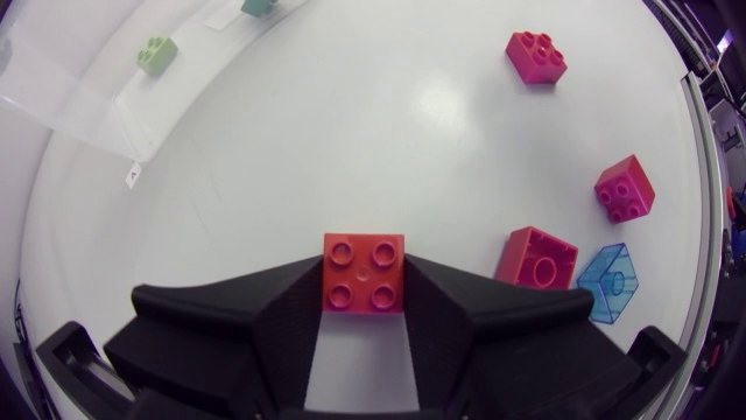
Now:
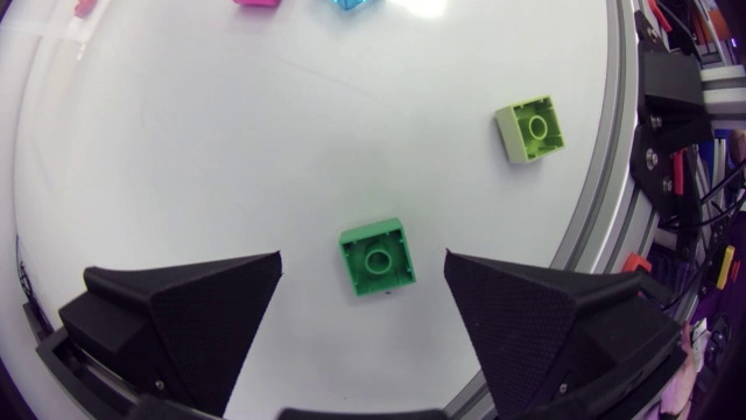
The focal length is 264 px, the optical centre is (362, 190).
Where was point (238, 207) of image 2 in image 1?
out of view
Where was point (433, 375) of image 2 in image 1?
out of view
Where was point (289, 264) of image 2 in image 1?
out of view
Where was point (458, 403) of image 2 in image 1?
out of view
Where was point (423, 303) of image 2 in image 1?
out of view
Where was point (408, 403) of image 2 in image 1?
out of view
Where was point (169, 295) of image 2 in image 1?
on the gripper
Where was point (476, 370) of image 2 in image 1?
out of view
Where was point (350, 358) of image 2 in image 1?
out of view
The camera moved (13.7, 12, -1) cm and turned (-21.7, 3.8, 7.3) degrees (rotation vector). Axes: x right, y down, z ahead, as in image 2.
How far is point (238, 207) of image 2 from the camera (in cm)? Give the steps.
Match in image 1: out of view, so can't triangulate
Estimated depth ≈ 14.6 cm
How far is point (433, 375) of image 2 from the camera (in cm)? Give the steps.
Match in image 1: out of view, so can't triangulate
Estimated depth ≈ 15.8 cm
